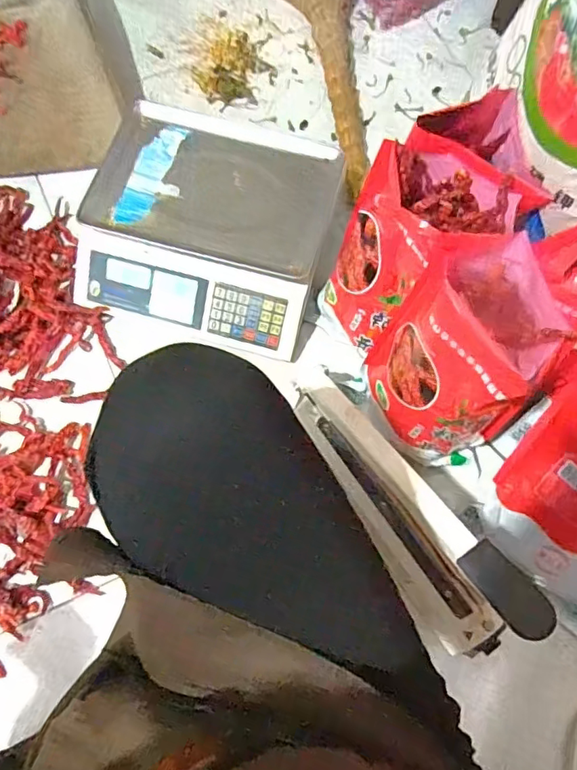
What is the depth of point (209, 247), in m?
0.734
